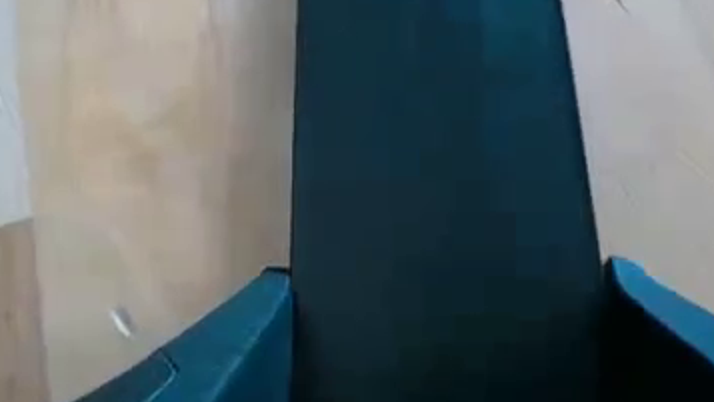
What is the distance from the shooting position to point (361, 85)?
0.355 ft

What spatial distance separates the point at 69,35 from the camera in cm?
13.9

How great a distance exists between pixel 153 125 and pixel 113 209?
1.9cm

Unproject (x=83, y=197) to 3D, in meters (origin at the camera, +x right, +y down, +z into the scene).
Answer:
(-0.053, -0.001, 0.129)

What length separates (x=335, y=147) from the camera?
10.5 centimetres

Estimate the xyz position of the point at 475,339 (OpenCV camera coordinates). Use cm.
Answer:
(1.7, 2.0, 9.2)

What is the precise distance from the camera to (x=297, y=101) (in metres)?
0.11

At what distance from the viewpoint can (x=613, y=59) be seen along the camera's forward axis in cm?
13.4

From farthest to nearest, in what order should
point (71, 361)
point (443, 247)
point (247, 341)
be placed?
point (71, 361)
point (443, 247)
point (247, 341)

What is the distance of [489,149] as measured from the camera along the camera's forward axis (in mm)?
102

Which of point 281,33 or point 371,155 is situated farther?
point 281,33

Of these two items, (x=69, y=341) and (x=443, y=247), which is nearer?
(x=443, y=247)

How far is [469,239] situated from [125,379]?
5.2 cm

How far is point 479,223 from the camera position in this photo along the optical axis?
9.8 cm

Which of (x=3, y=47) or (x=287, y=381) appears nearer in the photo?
(x=287, y=381)

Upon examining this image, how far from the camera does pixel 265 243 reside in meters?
0.12

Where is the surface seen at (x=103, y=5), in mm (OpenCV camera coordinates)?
(-54, -42, 141)

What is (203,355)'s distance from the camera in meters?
0.07

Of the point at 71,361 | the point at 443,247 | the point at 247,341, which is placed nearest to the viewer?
the point at 247,341

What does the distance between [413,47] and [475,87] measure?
0.01 m

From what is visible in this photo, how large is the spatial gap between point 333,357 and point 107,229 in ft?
0.19

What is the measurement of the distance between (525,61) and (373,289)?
4.6 cm

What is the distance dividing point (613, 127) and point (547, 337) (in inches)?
2.23
